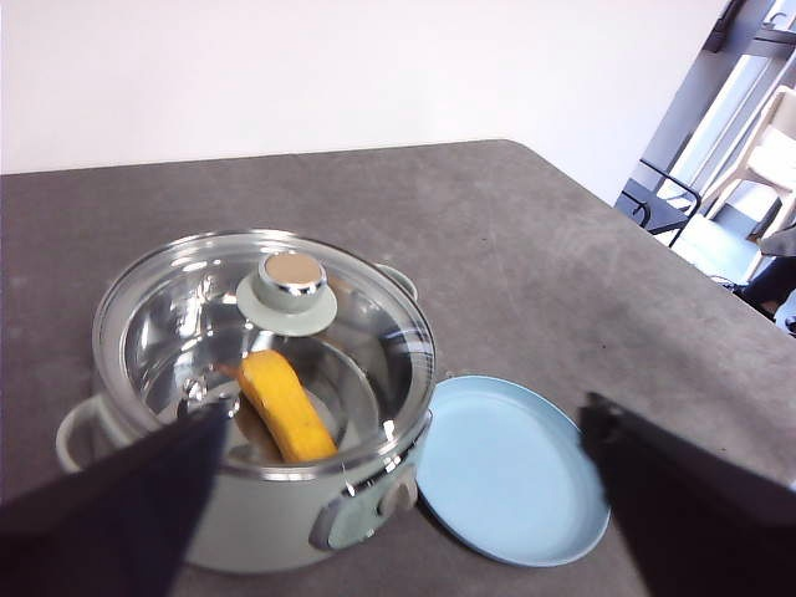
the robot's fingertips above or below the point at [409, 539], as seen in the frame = above
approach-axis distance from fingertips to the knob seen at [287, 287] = 23.7 centimeters
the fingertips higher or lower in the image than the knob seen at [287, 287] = lower
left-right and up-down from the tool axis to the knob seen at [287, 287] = 7.9 centimeters to the left, 5.2 centimeters down
